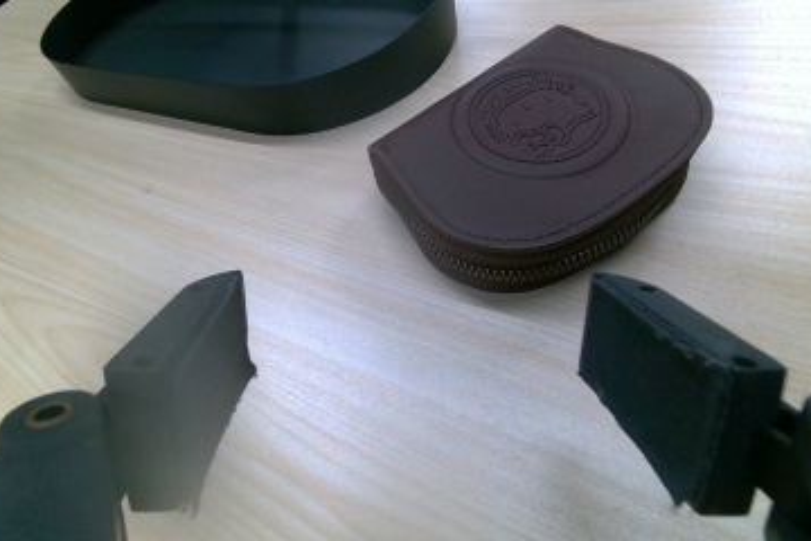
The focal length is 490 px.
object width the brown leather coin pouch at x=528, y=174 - 10.8cm
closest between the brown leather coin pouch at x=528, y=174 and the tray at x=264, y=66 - The brown leather coin pouch
